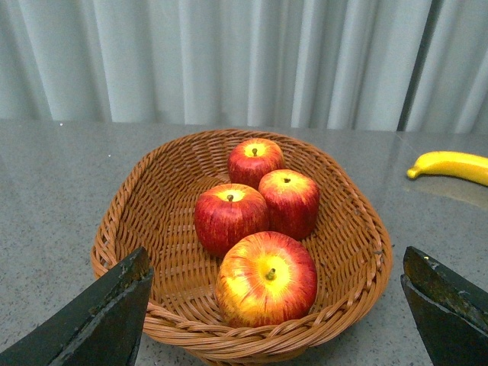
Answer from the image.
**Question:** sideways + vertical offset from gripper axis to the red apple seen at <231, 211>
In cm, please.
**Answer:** Left 1.9 cm, then down 7.9 cm

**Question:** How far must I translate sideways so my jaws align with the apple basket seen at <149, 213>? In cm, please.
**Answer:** Left 10.8 cm

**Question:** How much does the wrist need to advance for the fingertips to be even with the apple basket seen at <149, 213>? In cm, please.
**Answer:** 19.0 cm

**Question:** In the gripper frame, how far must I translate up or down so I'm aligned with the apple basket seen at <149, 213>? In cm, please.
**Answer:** Down 11.6 cm

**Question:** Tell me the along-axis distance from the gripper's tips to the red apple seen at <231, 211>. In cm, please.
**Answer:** 13.8 cm

